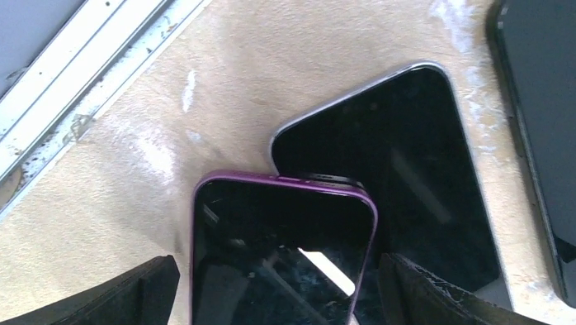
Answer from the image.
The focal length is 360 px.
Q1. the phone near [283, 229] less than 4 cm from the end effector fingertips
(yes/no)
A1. Yes

